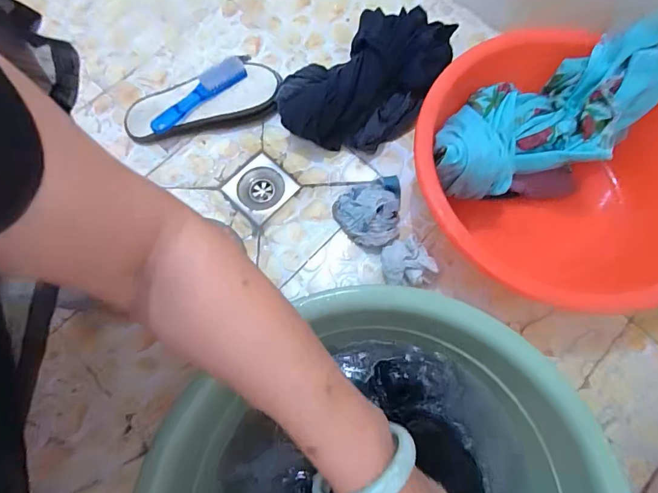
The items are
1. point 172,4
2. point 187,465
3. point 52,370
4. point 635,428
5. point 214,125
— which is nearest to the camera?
point 187,465

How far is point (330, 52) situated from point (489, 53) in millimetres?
293

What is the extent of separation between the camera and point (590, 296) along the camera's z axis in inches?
17.00

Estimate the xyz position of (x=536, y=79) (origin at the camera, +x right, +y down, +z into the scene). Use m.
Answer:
(0.302, -0.242, 0.552)

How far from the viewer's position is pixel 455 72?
53.4 centimetres

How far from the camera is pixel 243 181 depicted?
65.7cm

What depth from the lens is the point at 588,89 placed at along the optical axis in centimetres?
50.8

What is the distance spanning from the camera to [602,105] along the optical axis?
0.50 metres

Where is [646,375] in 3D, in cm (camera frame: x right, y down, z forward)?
(43.0, 17.4, 51.7)

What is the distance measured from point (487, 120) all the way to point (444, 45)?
0.533 feet

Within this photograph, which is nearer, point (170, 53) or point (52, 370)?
point (52, 370)

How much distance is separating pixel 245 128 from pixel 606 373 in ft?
2.16

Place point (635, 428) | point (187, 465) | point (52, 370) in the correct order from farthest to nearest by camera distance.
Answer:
point (52, 370)
point (635, 428)
point (187, 465)

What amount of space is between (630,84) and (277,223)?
1.734 feet

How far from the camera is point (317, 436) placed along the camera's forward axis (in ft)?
0.77

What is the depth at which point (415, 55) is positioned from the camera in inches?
23.52

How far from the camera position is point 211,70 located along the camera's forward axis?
25.38 inches

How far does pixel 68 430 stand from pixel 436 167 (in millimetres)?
604

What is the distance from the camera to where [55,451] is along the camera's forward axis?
534 mm

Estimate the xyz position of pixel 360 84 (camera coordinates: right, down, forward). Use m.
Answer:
(0.049, -0.255, 0.607)

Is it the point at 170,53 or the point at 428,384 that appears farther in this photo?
the point at 170,53

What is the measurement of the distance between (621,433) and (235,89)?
744 millimetres
